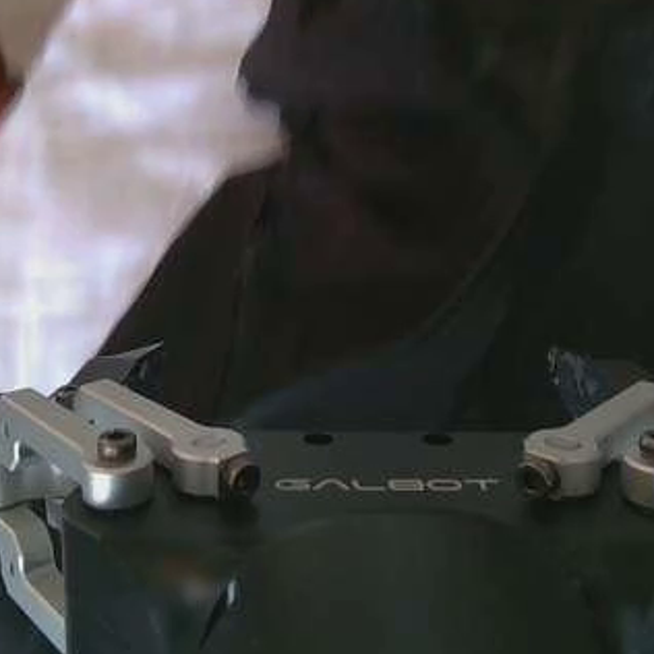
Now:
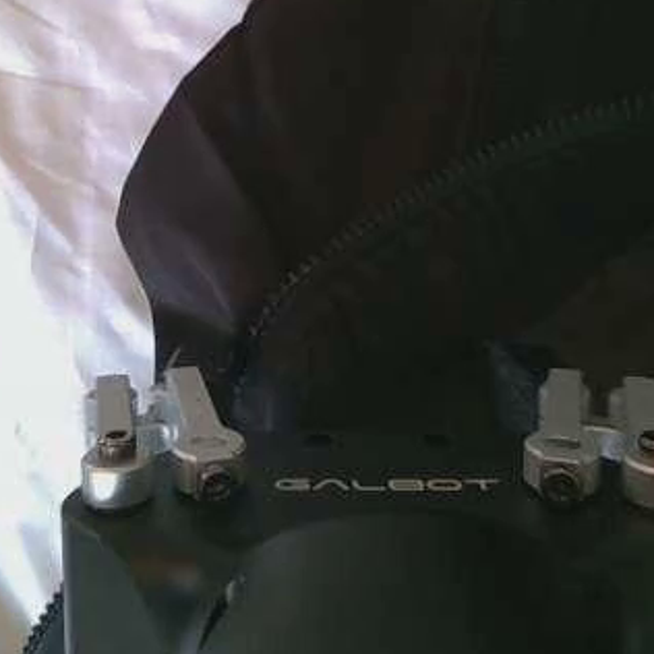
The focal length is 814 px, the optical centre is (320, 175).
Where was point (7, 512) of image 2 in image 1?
out of view
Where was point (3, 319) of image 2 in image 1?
out of view
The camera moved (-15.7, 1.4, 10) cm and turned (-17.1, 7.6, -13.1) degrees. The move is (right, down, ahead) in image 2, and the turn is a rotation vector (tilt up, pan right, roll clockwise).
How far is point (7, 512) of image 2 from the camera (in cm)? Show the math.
Same point in image 1: out of view, so can't triangulate
Estimated depth ≈ 25.6 cm
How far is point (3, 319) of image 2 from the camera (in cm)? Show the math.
Same point in image 1: out of view, so can't triangulate
Estimated depth ≈ 28.1 cm
